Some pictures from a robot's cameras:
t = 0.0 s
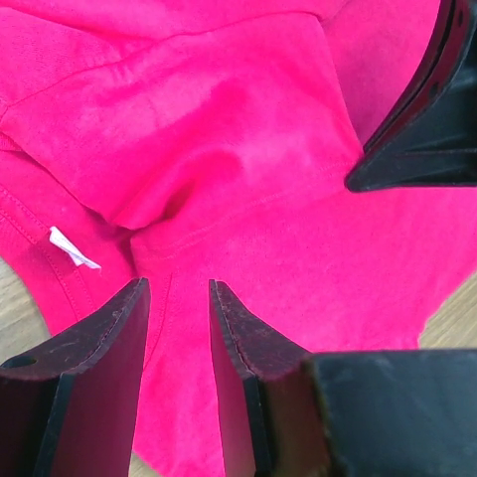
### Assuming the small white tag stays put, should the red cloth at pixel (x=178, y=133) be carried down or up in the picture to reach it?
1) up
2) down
2)

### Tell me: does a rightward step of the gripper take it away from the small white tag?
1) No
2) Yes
2)

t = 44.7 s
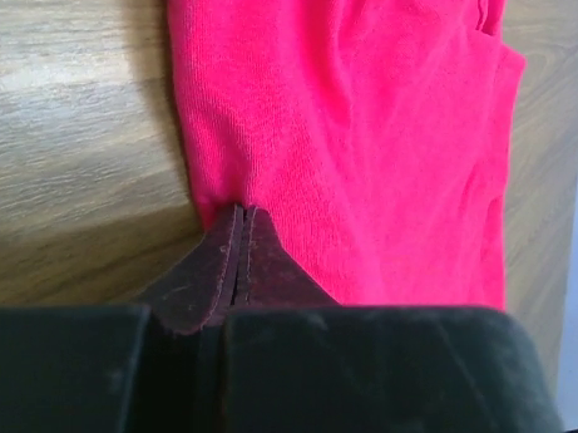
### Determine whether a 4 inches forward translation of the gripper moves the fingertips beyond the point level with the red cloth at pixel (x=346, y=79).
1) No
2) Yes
2)

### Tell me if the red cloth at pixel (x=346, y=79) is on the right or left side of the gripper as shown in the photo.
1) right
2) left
1)

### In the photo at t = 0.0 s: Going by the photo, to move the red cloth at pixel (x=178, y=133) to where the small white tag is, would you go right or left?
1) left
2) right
1)

